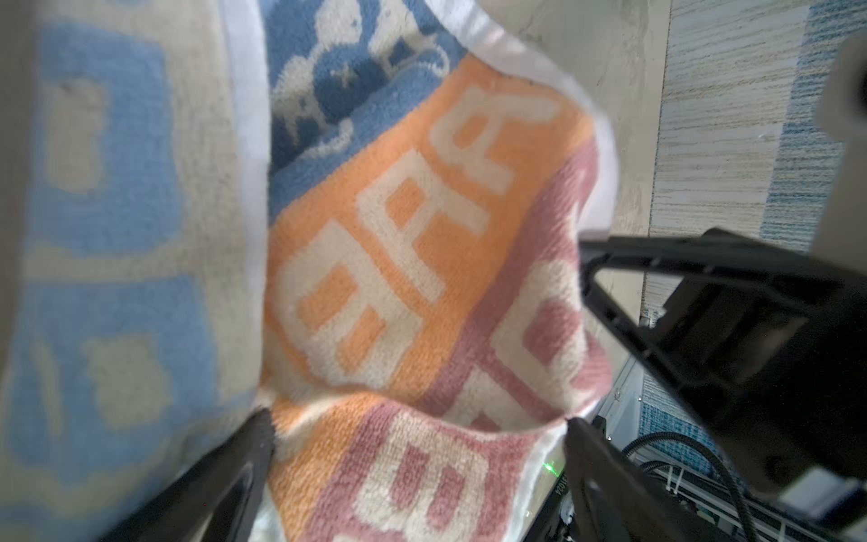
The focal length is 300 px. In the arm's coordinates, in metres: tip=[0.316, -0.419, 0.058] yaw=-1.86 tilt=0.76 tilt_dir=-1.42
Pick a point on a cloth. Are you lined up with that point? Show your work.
Cloth: at (440, 181)
Where the gripper would land if it went straight down: (347, 380)
Offset right in the image ≈ 0.030 m
Offset up in the image ≈ 0.075 m
Image right, in the arm's axes = (cos(yaw), sin(yaw)) = (cos(-1.86), sin(-1.86)) = (-0.285, -0.958)
Image up, in the arm's axes = (-sin(yaw), cos(yaw)) = (0.958, -0.285)
Move = offset right × image right + offset up × image up = 0.030 × (-0.285, -0.958) + 0.075 × (0.958, -0.285) = (0.063, -0.050) m
Goal = tip + move = (0.316, -0.419) + (0.063, -0.050) = (0.379, -0.469) m
Distance to move = √(0.063² + (-0.050)²) = 0.080 m
Lined up (within 0.02 m)? 0.080 ≥ 0.02, so no
